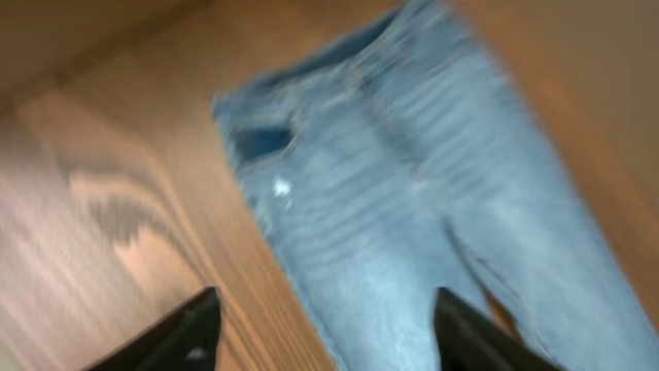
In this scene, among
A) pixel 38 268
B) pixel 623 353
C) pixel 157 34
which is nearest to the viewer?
pixel 38 268

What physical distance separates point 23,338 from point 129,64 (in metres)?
0.35

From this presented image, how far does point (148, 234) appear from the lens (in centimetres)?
41.0

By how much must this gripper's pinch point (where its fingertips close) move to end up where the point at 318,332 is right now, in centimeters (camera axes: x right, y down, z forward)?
(-1.4, 15.1, 32.7)

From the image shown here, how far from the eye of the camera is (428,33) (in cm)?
52.4

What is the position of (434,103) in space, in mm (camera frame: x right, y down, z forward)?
(157, -125, 504)

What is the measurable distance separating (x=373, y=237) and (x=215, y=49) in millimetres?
339

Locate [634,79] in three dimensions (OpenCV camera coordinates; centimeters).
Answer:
(39.4, -13.8, 42.7)

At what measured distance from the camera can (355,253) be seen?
0.45 metres

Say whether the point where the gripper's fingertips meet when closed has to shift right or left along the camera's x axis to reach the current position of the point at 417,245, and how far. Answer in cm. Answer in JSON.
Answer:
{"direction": "right", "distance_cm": 12.2}

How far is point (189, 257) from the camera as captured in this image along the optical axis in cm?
41.3

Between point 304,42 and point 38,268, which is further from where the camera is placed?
point 304,42

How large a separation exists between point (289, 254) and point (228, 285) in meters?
0.09

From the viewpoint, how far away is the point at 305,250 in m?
0.44

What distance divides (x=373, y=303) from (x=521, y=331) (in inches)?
8.66

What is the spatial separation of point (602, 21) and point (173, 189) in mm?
582

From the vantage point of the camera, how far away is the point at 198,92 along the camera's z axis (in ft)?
1.47

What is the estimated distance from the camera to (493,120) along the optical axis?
1.693ft

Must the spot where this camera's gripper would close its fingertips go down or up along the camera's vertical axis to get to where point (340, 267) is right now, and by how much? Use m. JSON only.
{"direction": "down", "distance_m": 0.073}

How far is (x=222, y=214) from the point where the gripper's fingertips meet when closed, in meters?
0.36

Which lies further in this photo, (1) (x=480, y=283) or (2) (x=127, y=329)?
(1) (x=480, y=283)

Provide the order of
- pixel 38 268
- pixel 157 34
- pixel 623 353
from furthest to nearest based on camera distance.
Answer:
pixel 623 353 → pixel 157 34 → pixel 38 268

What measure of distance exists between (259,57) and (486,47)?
0.36 metres

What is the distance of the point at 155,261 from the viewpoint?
0.41 m

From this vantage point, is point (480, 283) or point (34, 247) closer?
point (34, 247)

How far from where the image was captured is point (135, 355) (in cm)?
6.0

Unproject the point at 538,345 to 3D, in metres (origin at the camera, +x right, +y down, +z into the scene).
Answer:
(0.293, 0.225, 0.466)
